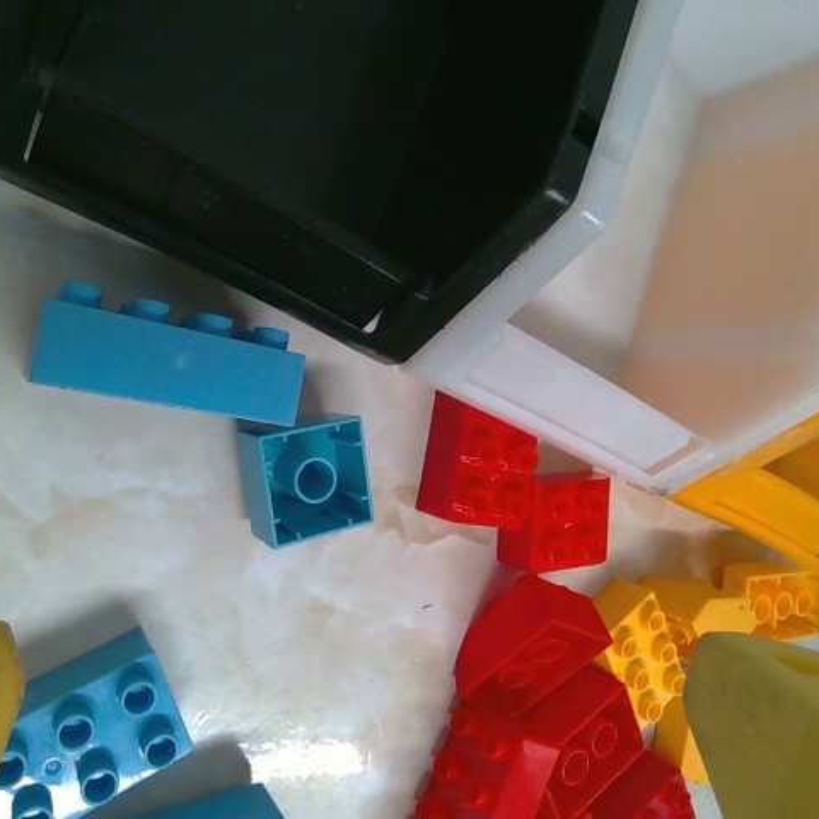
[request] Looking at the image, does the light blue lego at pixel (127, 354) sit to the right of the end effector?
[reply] no
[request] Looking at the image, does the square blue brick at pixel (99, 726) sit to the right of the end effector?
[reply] no
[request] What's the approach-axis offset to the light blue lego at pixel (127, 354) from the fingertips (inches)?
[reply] 3 in
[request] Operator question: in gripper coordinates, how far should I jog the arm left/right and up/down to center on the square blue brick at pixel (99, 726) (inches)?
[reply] 3 in to the left, 3 in down
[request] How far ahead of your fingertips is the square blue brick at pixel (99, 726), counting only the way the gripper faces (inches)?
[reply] 2 in
